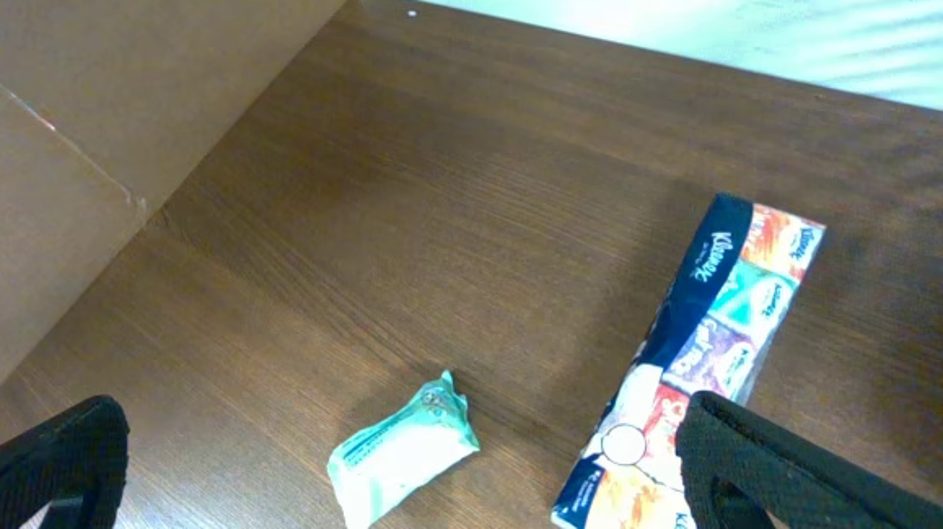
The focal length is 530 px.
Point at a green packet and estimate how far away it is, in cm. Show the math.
Pixel: (398, 453)
Edges: (337, 497), (466, 406)
Size in pixels = sqrt((466 - 337)^2 + (497 - 406)^2) = 158 px
Actual size ≈ 11.3 cm
Depth = focal length * actual size / size in pixels = 530 * 11.3 / 158 = 37.9 cm
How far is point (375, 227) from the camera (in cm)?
52.8
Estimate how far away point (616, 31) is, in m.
0.571
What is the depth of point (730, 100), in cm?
50.5
